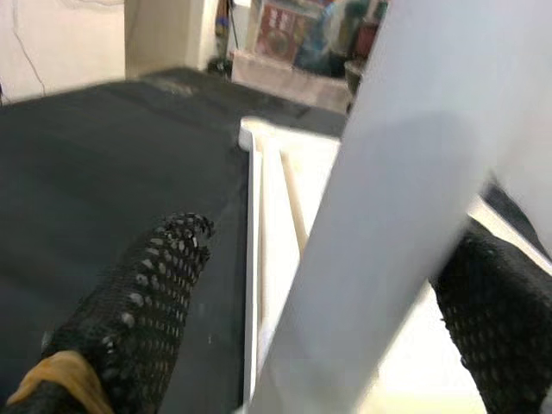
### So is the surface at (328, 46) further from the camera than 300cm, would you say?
no

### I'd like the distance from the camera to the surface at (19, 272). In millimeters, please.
249mm

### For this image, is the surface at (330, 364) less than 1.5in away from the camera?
no

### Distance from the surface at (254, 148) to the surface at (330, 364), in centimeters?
41.1cm

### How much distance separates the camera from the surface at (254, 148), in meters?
0.474m

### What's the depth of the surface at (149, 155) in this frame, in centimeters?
44.1cm

